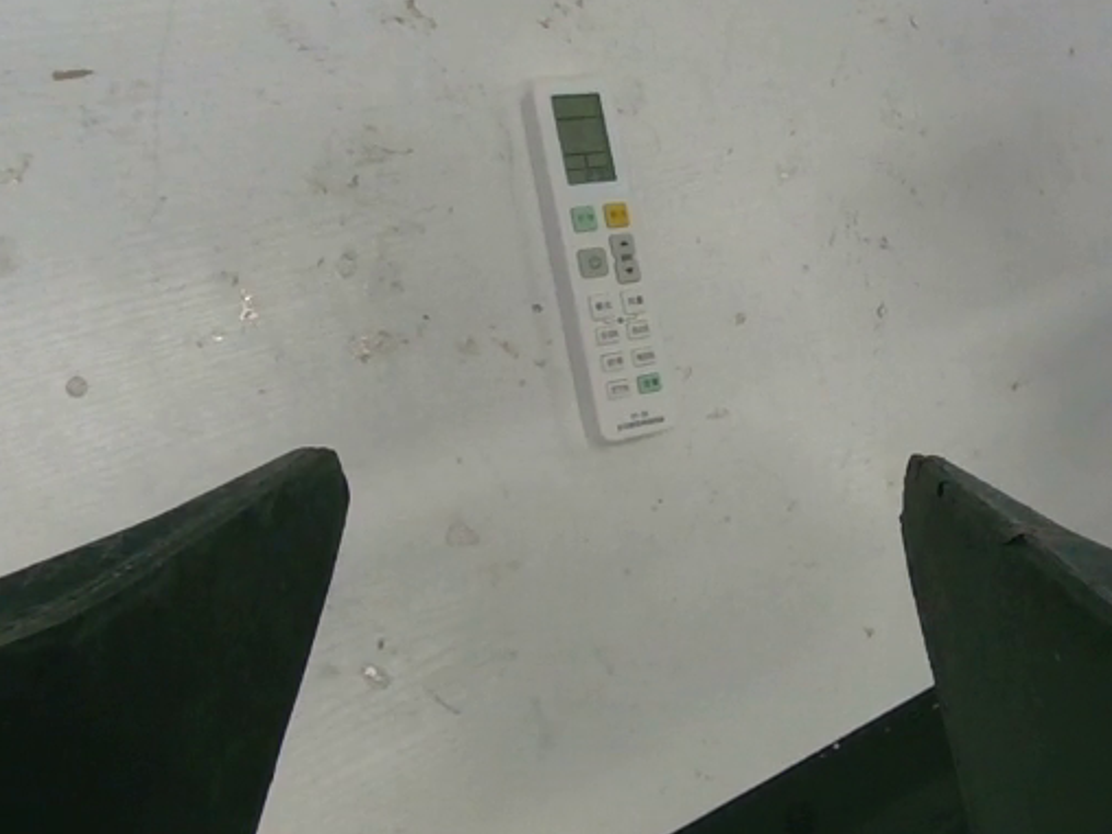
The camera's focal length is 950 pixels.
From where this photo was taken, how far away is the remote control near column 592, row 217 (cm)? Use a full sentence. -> Relative to the camera, the remote control near column 592, row 217 sits at a depth of 38.3 cm.
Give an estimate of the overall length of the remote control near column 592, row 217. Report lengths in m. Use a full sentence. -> A ruler laid along the remote control near column 592, row 217 would read about 0.148 m.
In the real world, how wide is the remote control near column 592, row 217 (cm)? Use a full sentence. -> The true width of the remote control near column 592, row 217 is 3.5 cm.
